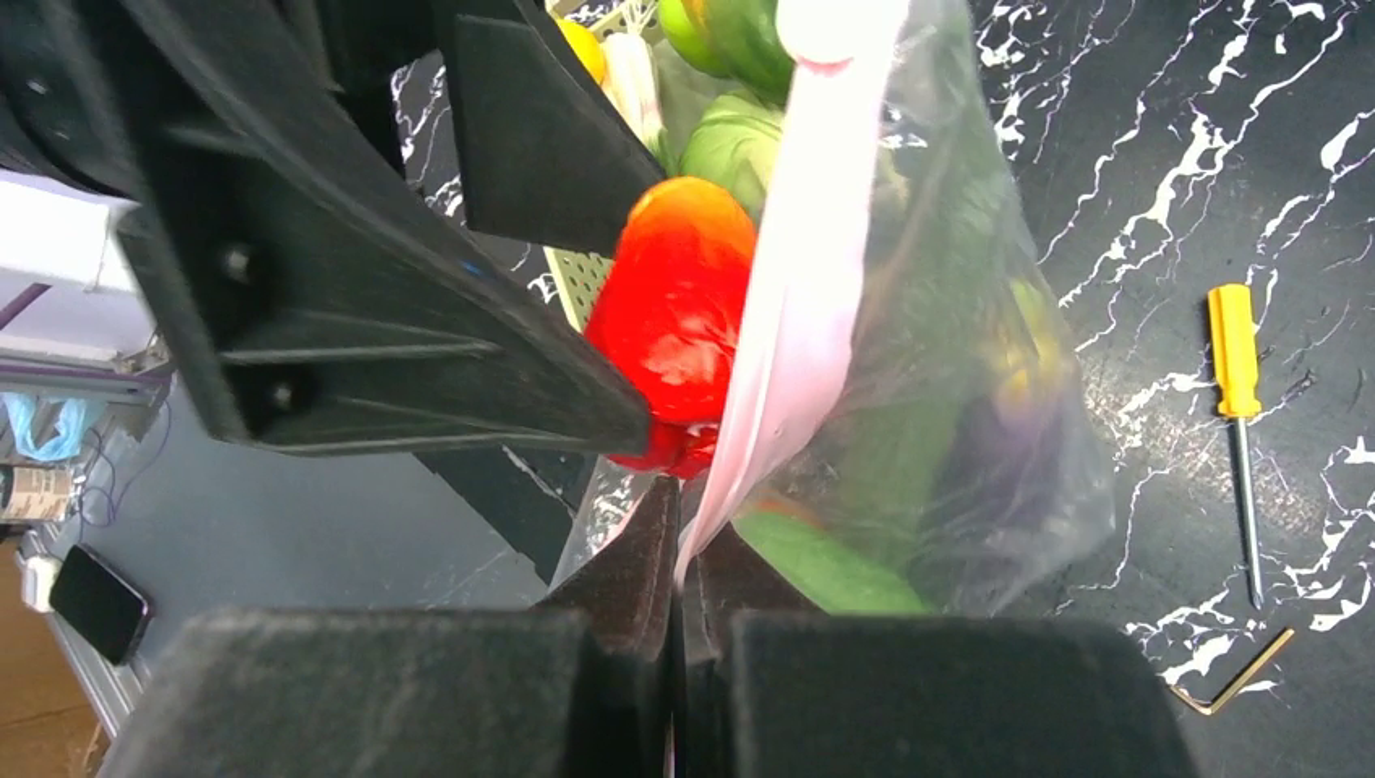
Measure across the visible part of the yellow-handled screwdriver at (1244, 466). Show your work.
Actual size: about 16.5 cm
Opposite edges: (1228, 284), (1258, 608)
Apparent size = sqrt((1258 - 1228)^2 + (608 - 284)^2) = 325 px
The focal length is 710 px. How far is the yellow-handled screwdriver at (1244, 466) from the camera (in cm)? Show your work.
Depth = focal length * actual size / apparent size = 710 * 16.5 / 325 = 36.0 cm
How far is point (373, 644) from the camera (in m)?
0.034
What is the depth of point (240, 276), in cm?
12.2
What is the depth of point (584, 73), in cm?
18.6
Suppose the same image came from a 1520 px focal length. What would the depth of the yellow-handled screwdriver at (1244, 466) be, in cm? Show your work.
Depth = focal length * actual size / apparent size = 1520 * 16.5 / 325 = 77.2 cm
